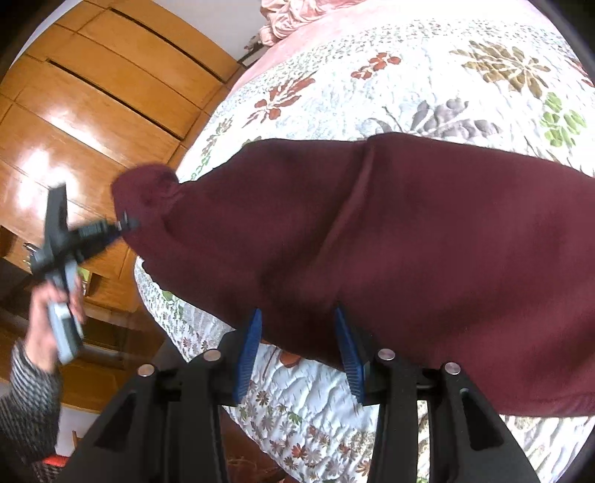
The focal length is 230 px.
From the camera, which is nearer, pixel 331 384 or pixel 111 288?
pixel 331 384

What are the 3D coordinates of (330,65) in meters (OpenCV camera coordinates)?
(0.061, -0.345, 0.310)

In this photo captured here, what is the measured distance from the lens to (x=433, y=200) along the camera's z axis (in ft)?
0.396

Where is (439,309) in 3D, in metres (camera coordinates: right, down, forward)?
(0.079, 0.031, 0.107)

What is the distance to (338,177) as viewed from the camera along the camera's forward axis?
0.171 metres

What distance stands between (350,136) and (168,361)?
0.400m

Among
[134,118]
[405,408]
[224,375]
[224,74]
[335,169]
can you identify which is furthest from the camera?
[224,74]

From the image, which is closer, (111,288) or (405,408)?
(405,408)

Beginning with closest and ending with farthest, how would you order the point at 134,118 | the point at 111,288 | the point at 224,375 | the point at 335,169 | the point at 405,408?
the point at 405,408
the point at 224,375
the point at 335,169
the point at 134,118
the point at 111,288

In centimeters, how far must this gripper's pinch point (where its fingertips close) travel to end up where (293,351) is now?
4.8

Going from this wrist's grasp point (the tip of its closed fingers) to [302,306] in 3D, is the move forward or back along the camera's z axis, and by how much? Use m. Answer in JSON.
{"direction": "forward", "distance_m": 0.028}

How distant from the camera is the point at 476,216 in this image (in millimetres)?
103

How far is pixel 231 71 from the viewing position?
163.4cm

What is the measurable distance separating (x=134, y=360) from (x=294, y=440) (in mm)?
2727

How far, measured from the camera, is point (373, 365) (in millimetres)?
73

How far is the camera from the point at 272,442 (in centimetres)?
14.4

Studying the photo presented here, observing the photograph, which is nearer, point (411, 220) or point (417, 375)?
point (417, 375)

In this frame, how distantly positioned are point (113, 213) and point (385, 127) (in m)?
1.716

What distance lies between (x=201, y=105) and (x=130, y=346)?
8.996ft

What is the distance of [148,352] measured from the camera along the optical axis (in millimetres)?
1628

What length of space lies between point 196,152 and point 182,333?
0.538 m

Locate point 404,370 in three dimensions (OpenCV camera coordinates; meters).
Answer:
(0.038, 0.041, 0.066)

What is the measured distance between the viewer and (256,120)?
14.99 inches

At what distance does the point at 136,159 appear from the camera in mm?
1254

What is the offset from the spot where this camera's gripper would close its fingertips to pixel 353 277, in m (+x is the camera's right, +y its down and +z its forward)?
(0.034, -0.021, 0.012)

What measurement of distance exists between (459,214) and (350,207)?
0.075 m

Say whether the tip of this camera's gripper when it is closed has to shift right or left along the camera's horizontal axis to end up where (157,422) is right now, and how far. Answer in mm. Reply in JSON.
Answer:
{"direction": "left", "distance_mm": 45}
